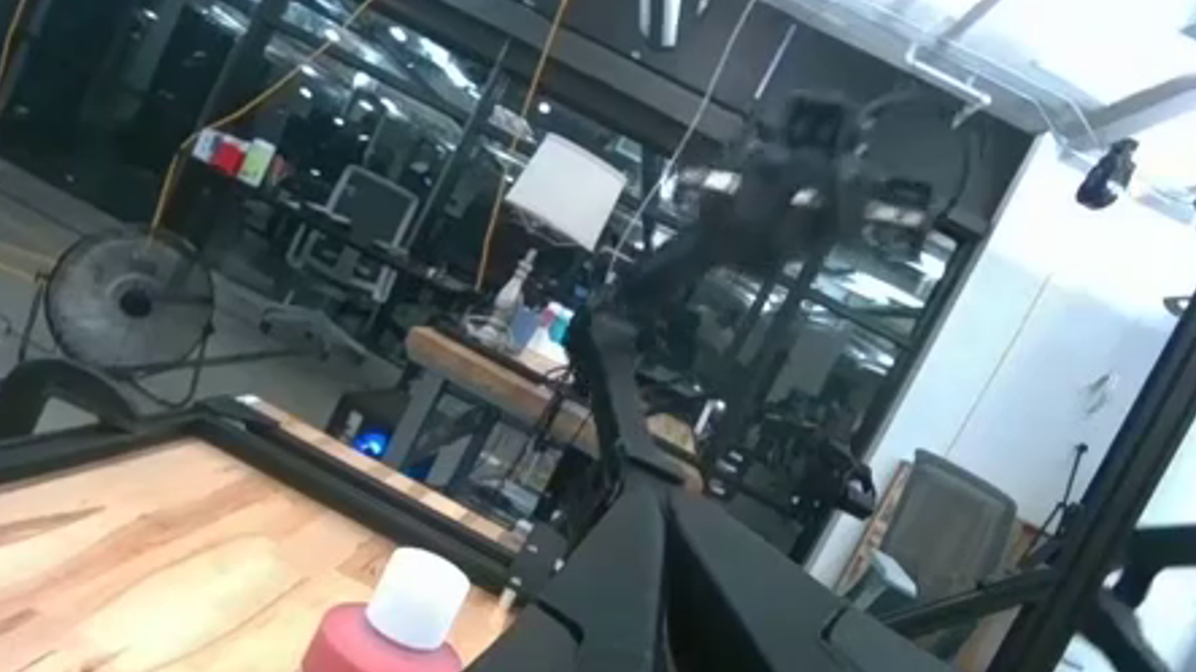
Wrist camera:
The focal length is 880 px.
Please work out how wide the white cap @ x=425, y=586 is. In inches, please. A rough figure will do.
About 1 in, judging by the image.
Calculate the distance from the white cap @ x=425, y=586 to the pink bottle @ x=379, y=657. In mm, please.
Around 24 mm, point to point.
